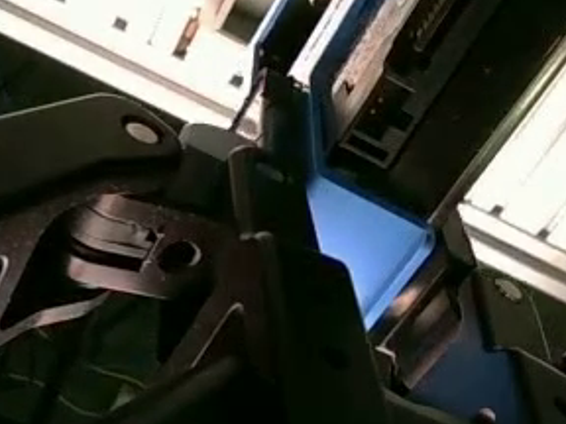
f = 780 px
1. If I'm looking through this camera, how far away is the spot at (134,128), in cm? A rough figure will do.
11 cm
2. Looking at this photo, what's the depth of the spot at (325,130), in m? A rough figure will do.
0.14 m
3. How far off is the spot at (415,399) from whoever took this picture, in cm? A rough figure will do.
12 cm
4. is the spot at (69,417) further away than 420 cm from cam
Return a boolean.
False
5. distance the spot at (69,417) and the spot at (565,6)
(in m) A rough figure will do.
1.76 m
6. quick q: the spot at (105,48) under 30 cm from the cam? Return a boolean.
False
